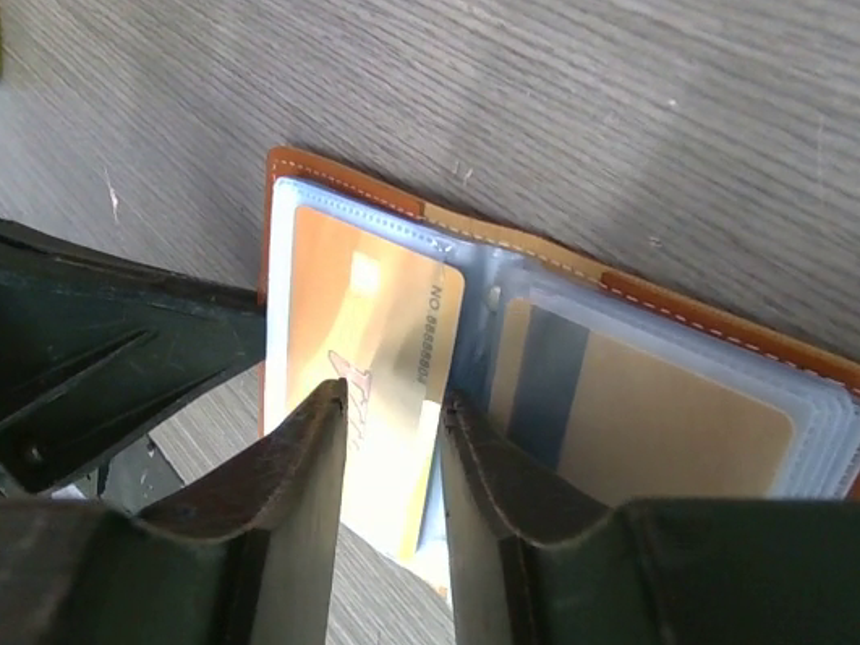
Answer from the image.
Query: How far am I from the tan credit card seen at (629, 425), measured at the fingertips, in centimeters? Format: JSON
Result: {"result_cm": 5.5}
